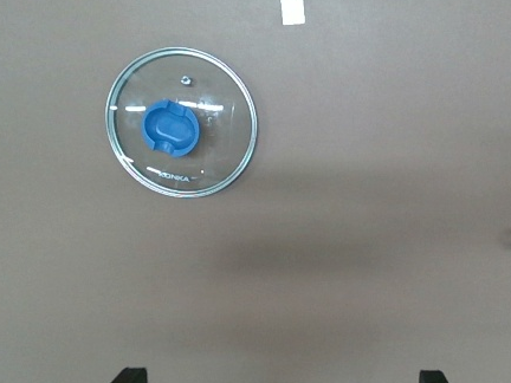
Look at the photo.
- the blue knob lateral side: Left
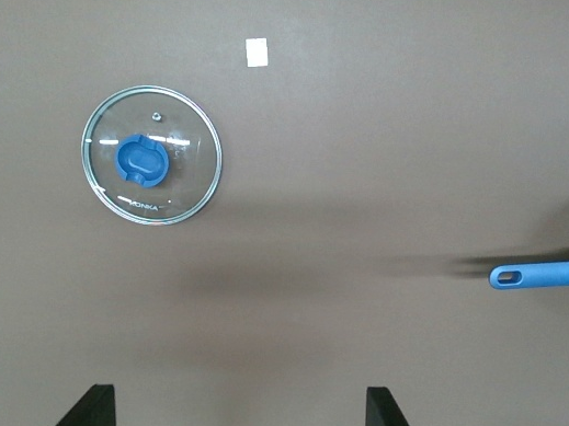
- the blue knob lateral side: Left
